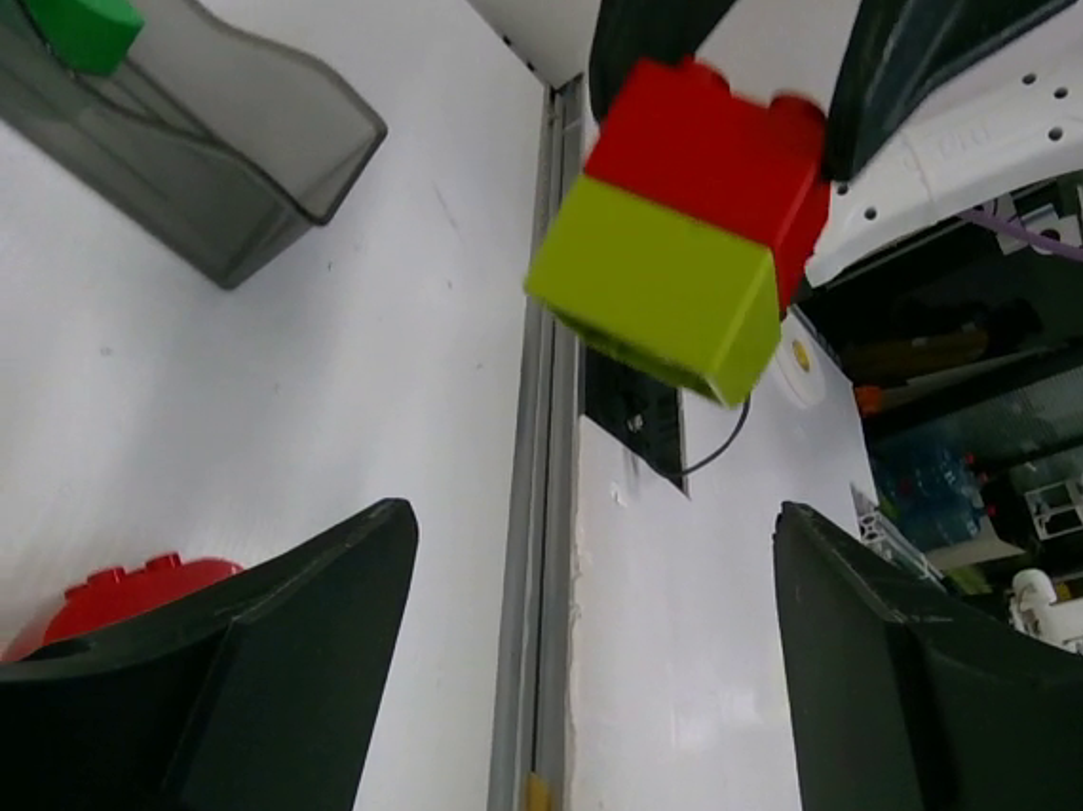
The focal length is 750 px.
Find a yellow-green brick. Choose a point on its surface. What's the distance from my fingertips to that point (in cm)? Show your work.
Where the fingertips would meet: at (577, 523), depth ~ 14.9 cm
Yellow-green brick: at (665, 291), depth ~ 10.4 cm
Forward = object depth - fingertip depth = 10.4 - 14.9 = -4.5 cm
Right of the fingertips ~ 1.4 cm
Down from the fingertips ~ -3.7 cm
Straight-line distance = sqrt(forward**2 + right**2 + down**2) = sqrt((-4.5)**2 + 1.4**2 + (-3.7)**2) = 6.0 cm
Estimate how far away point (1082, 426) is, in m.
4.04
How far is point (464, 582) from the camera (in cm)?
35.0
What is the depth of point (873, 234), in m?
0.44
